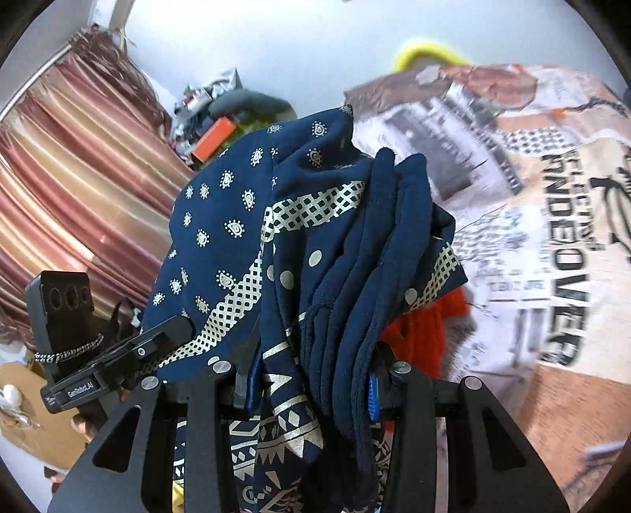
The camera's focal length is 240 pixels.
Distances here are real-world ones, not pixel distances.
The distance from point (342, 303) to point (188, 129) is 63.1 in.
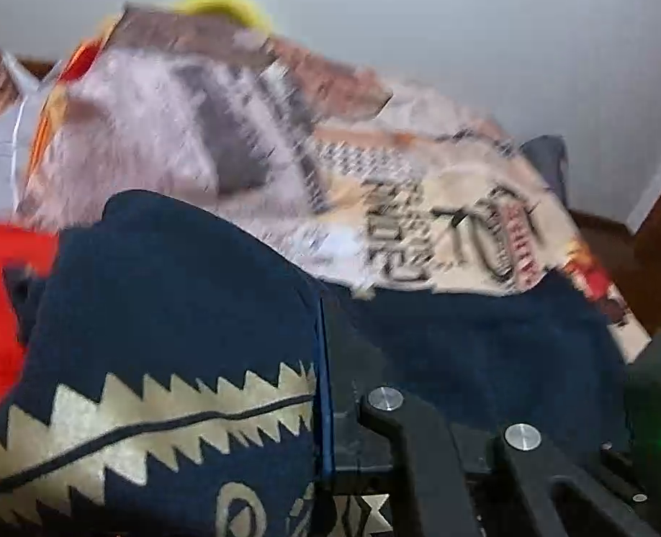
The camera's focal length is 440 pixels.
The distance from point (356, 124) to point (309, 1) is 30.9 in.
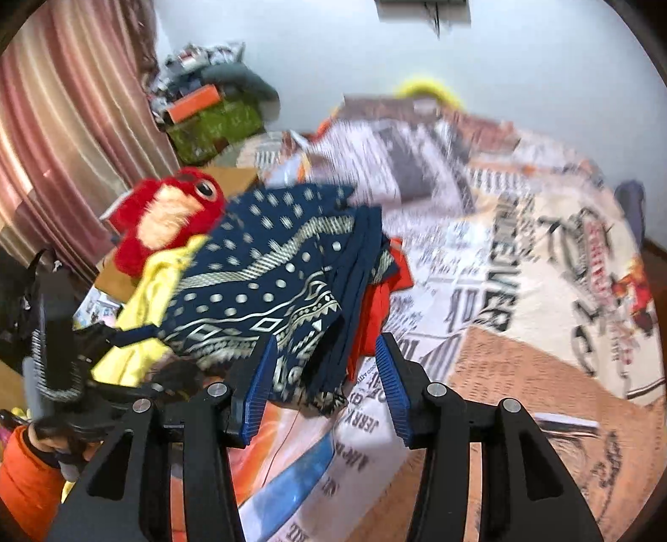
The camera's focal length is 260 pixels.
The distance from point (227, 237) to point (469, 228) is 13.2 in.
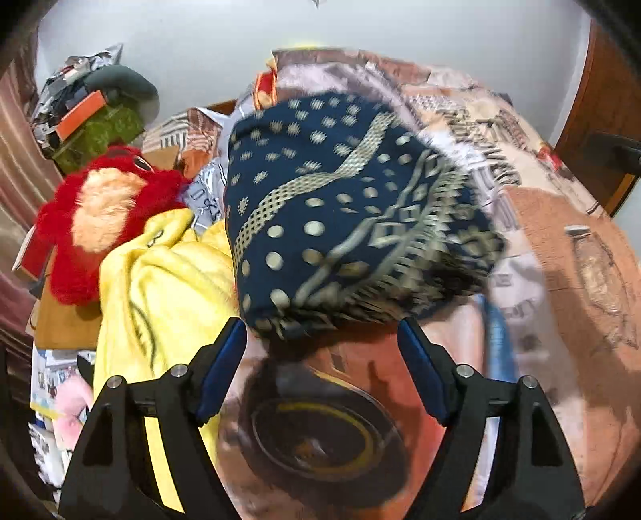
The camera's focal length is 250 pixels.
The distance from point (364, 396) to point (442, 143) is 16.4 in.
